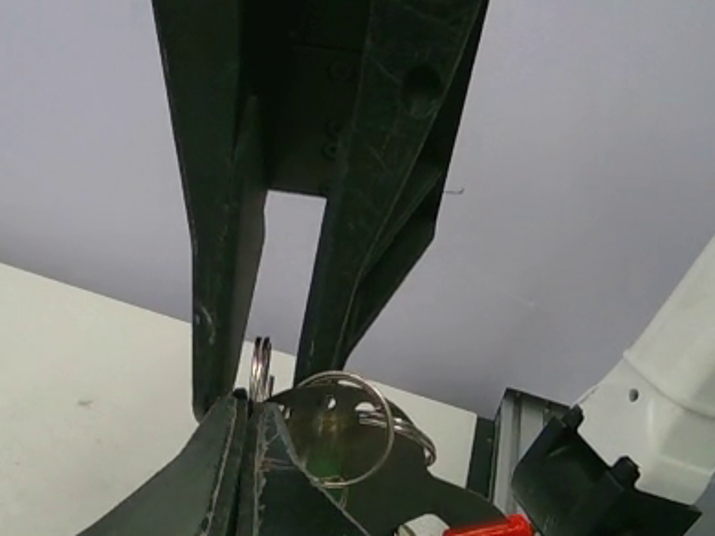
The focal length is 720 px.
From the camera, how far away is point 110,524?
0.080m

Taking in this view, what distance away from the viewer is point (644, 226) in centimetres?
66.8

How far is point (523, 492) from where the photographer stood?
436mm

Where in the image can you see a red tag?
[486,533]

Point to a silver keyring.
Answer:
(332,424)

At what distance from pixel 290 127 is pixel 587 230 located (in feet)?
1.845

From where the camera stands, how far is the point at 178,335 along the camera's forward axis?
0.716 m

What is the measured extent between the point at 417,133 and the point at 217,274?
0.051 metres

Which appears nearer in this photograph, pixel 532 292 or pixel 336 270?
pixel 336 270

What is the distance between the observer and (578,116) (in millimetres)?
649

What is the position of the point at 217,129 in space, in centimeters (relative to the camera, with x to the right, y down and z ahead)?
(-2.9, -2.8, 14.9)

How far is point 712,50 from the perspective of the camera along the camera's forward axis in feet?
2.012

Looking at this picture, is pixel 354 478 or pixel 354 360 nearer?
pixel 354 478

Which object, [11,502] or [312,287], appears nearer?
[312,287]

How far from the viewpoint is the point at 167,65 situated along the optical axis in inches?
5.73

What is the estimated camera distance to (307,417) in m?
0.152

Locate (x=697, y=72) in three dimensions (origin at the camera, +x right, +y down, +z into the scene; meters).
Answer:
(0.269, -0.154, 0.621)

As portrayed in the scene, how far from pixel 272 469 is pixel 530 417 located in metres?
0.662

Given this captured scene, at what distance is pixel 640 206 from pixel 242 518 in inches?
25.18
